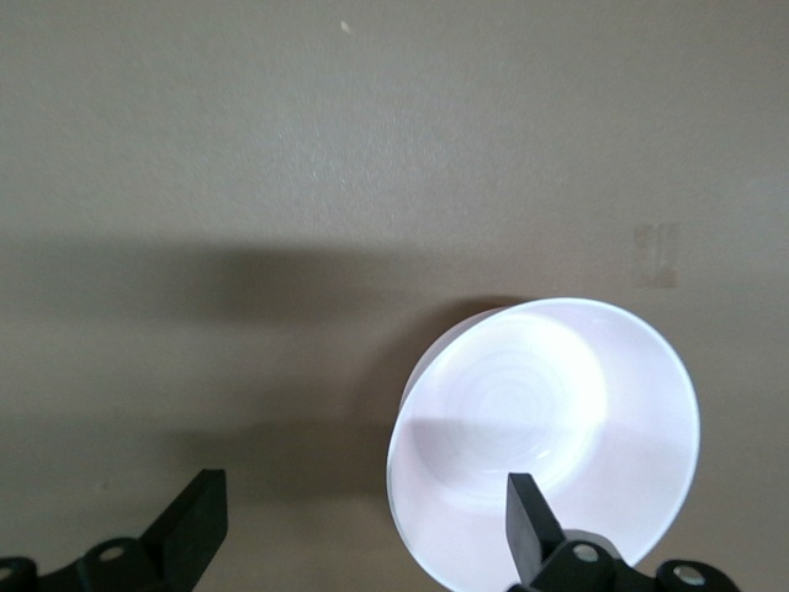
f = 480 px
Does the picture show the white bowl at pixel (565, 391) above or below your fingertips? Above
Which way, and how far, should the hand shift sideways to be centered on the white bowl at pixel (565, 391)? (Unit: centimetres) Right by 8.6 cm
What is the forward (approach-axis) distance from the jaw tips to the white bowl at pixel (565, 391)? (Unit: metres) ~0.053 m
